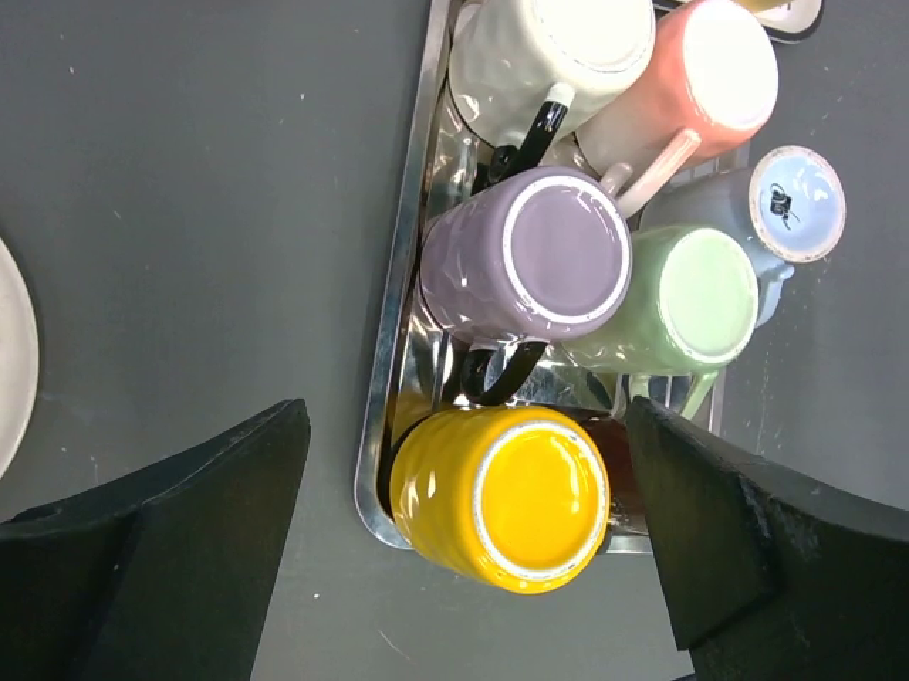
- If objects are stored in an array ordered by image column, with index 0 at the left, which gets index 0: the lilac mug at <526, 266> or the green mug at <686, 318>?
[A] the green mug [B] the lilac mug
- [B] the lilac mug
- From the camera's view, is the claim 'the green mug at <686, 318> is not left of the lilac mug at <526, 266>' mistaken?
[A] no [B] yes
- [A] no
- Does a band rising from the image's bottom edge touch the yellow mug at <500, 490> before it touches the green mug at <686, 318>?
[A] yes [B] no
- [A] yes
